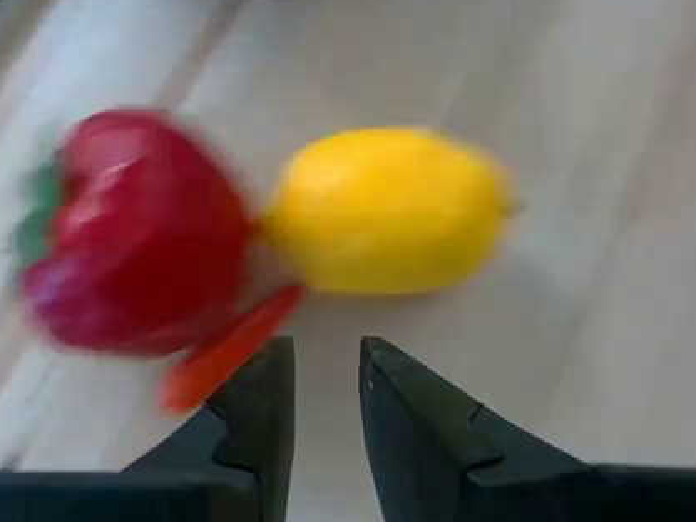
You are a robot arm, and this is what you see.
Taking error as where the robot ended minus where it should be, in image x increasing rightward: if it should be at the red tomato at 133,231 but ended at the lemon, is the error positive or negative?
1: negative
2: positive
2
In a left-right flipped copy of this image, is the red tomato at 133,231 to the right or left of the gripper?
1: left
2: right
2
